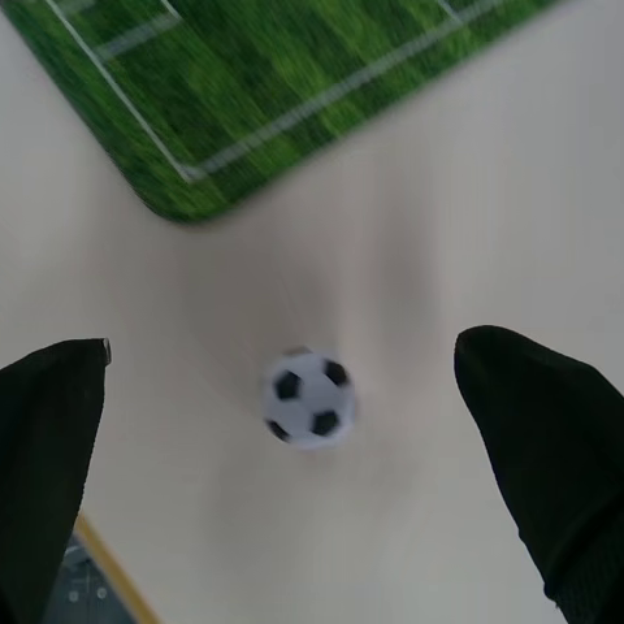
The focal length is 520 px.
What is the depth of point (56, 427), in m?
0.077
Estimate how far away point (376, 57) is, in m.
0.164
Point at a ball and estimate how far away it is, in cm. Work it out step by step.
Pixel: (307, 397)
Edge pixels: (309, 350), (309, 447)
Apparent size = 447 - 350 = 97 px
Actual size ≈ 2.4 cm
Distance = focal length * actual size / apparent size = 520 * 2.4 / 97 = 12.9 cm
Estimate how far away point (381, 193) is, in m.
0.151
